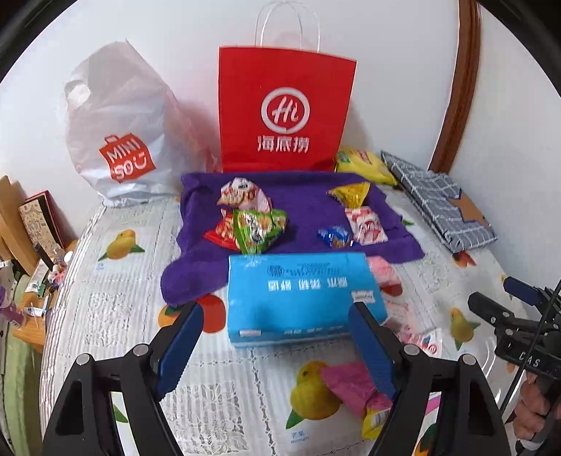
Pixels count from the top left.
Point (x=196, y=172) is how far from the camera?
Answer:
37.5 cm
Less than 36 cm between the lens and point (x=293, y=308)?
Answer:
Yes
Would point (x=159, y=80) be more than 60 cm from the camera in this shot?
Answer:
No
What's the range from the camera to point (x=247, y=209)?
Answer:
32.7 cm
